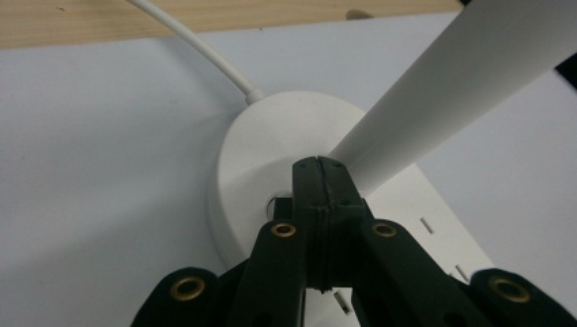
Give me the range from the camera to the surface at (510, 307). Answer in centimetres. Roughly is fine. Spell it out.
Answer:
five centimetres
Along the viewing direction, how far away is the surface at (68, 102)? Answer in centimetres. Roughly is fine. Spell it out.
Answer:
thirteen centimetres
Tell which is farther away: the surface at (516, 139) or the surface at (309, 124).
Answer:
the surface at (516, 139)
